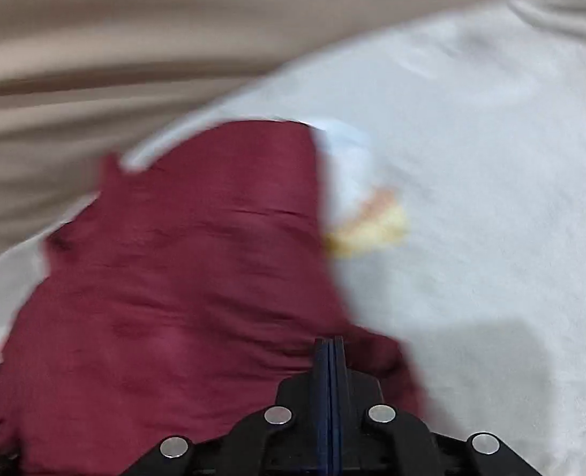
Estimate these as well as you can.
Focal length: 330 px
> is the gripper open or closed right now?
it looks closed, with the fingers together at the bottom of the view.
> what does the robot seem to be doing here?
probably handling or folding cloth
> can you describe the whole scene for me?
a dark gripper with round silvery screws comes in from the bottom edge, over a rumpled dark red cloth. the cloth lies on a pale surface, with a blurry white and yellow-orange patch peeking out beside it. there's beige, folded-looking material across the top left.
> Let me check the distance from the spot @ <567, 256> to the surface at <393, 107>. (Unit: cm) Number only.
20.1
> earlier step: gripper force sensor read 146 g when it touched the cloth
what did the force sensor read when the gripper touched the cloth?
146 g
